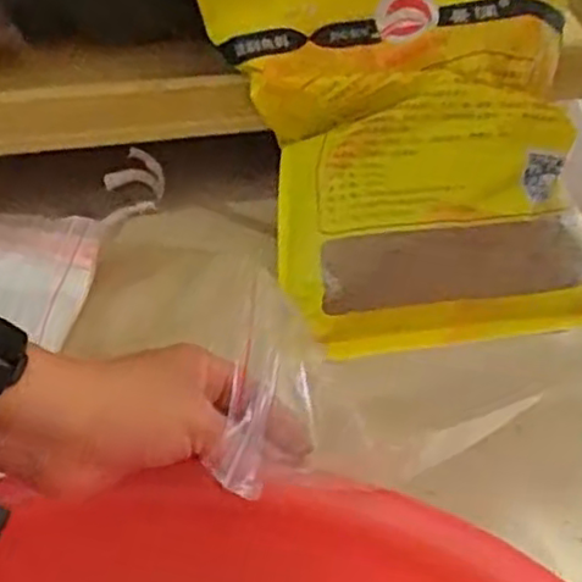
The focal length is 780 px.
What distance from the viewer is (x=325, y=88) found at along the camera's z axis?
26.28 inches

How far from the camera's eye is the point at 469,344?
687 millimetres

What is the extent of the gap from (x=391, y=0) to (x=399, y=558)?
49.8 centimetres

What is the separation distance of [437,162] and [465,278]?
0.331 feet

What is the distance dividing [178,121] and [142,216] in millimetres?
117

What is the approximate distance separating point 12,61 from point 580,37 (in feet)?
1.778

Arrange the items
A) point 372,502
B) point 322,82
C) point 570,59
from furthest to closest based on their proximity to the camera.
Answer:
point 570,59
point 322,82
point 372,502

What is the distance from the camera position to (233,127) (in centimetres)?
71.6

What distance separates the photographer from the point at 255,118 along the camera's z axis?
0.711 m

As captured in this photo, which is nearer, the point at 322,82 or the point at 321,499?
the point at 321,499

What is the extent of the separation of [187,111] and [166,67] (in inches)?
1.90

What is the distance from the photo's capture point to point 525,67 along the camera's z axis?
2.217 feet

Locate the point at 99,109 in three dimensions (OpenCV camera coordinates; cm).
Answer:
(-16.2, -15.4, 68.3)

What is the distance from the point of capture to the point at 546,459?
57.6 centimetres

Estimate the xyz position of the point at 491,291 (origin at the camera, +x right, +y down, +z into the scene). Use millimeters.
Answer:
(170, 0, 658)

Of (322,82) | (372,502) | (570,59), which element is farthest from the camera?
(570,59)

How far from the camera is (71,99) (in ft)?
2.223

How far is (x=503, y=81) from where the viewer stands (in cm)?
66.9

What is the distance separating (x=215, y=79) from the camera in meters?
0.689

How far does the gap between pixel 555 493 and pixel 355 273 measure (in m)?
0.234

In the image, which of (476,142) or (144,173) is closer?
(476,142)

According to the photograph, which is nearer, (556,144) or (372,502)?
(372,502)

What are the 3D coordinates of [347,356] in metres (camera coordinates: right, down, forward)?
(0.048, 0.056, 0.666)
